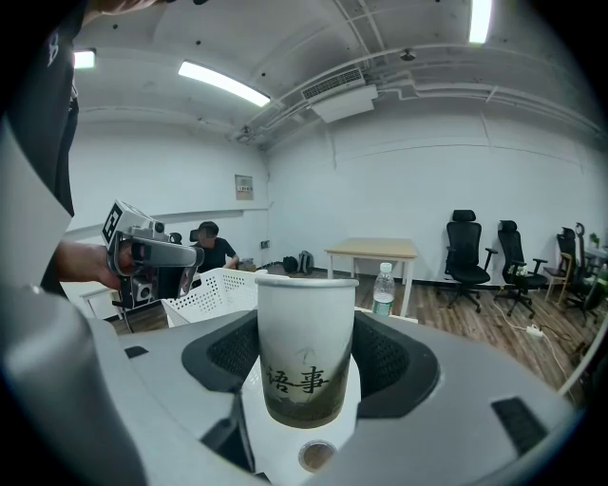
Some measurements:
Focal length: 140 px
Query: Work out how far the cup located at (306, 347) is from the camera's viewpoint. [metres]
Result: 0.06m
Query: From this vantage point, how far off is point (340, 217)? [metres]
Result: 2.56m
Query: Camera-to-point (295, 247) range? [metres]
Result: 3.26m
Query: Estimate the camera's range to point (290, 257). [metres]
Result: 3.14m
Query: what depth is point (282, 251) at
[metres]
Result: 3.52m
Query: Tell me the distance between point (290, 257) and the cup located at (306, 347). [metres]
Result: 3.11m
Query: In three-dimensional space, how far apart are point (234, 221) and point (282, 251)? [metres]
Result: 1.33m
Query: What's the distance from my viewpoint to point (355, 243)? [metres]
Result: 1.98m
